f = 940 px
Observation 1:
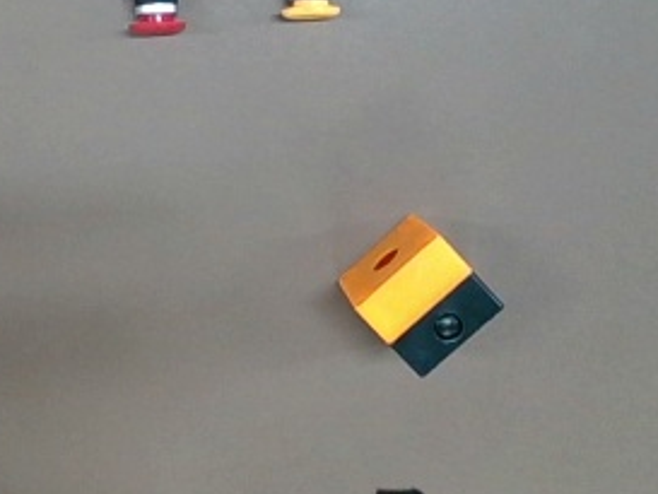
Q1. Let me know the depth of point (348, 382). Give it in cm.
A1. 70.1 cm

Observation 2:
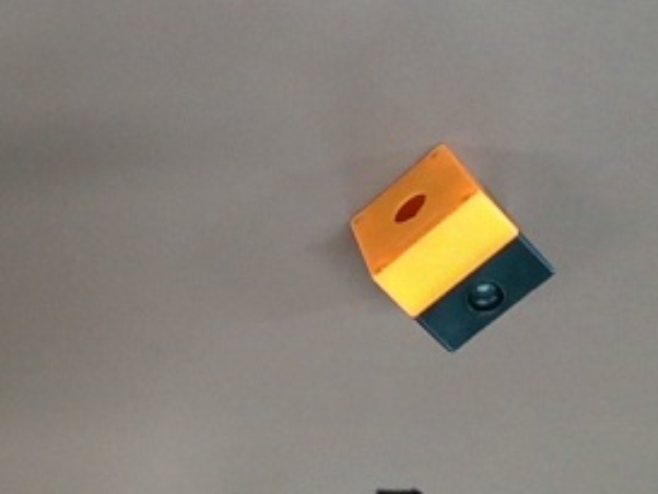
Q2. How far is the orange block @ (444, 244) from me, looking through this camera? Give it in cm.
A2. 49.9 cm

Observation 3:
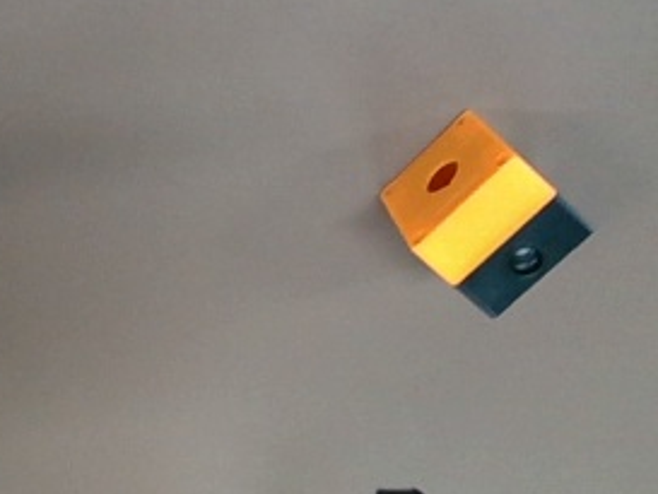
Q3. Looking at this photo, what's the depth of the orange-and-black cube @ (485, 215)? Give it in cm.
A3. 49.9 cm

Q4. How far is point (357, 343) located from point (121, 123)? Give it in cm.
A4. 20.7 cm

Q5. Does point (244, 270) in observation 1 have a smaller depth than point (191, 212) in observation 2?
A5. no

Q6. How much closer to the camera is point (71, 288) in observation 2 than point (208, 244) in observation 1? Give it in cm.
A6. 10.6 cm

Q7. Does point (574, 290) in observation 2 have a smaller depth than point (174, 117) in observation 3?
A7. no

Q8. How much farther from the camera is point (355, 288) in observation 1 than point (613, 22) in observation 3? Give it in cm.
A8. 10.2 cm

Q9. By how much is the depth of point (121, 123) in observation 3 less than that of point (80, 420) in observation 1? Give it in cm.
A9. 16.3 cm

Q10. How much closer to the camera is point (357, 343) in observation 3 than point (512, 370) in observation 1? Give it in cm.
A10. 11.0 cm

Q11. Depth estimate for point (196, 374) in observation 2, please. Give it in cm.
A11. 59.7 cm

